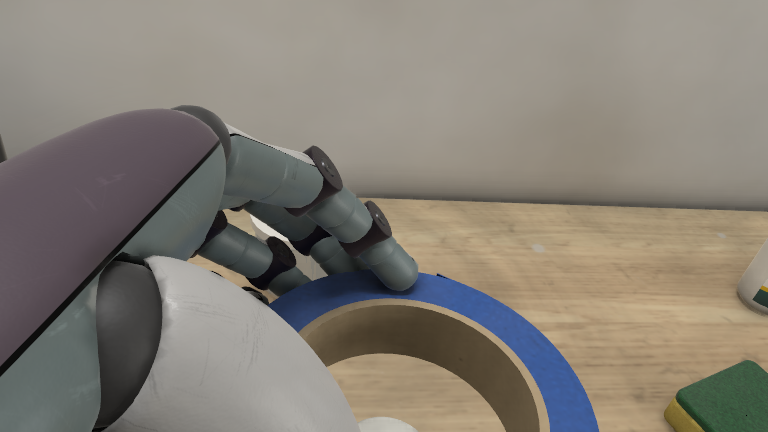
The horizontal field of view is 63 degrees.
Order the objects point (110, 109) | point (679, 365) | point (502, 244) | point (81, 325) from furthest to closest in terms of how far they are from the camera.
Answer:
point (502, 244) → point (110, 109) → point (679, 365) → point (81, 325)

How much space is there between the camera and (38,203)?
0.08 m

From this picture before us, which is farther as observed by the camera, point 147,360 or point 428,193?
point 428,193

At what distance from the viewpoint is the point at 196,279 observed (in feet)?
0.28

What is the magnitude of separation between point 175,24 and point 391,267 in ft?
1.43

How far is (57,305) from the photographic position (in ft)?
0.23

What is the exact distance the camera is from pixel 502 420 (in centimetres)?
20.9

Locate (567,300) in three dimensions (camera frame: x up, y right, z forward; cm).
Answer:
(-8.2, 17.8, 60.3)

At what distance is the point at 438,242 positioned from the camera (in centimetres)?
64.7

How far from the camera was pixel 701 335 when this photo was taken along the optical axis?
23.20 inches

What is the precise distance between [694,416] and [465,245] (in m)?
0.26

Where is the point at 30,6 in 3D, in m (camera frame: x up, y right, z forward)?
(0.178, -0.301, 0.529)

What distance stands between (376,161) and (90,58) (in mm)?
291

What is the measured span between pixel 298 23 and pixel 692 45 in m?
0.39

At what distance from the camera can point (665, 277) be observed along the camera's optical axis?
0.65m

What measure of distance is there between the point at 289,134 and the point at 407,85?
130 mm

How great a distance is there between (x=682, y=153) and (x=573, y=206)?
5.29 inches

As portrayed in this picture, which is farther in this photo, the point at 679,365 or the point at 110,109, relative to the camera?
the point at 110,109

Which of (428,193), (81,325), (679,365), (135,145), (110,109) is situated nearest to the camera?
(81,325)

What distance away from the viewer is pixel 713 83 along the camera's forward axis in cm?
65.6

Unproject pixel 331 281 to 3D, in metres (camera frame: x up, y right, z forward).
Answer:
(-0.023, -0.018, 0.216)

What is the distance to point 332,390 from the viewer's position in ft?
0.32

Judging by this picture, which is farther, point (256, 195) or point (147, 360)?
point (256, 195)
